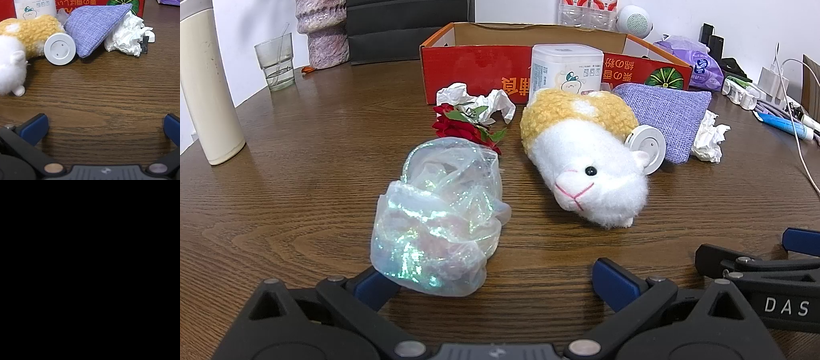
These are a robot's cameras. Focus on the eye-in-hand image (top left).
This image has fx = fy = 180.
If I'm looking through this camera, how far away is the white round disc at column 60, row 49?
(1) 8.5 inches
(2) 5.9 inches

1

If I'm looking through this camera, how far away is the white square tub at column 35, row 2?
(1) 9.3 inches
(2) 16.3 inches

1

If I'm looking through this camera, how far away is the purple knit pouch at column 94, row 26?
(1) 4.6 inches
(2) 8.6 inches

2

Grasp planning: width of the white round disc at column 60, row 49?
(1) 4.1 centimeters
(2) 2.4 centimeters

1

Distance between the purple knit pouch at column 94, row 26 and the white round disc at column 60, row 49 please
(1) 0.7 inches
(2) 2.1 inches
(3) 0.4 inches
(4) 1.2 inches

2

